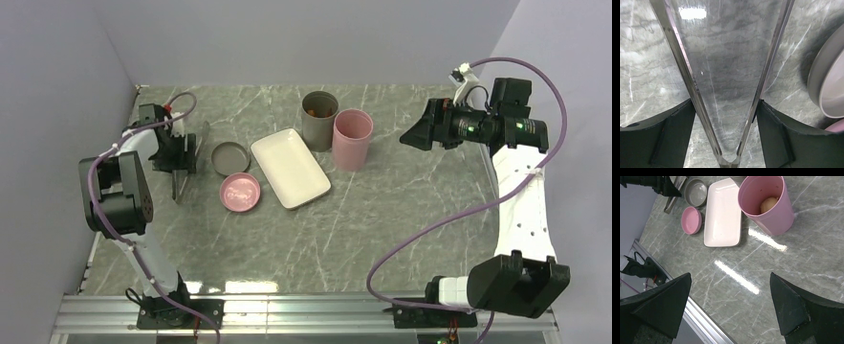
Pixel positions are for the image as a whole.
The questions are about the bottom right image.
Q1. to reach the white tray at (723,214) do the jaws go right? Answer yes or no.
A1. no

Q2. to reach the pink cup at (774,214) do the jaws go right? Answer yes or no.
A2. yes

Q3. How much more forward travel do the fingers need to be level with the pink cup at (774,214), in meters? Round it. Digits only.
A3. 0.18

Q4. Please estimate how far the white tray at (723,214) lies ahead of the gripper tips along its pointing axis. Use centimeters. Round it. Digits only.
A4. 37

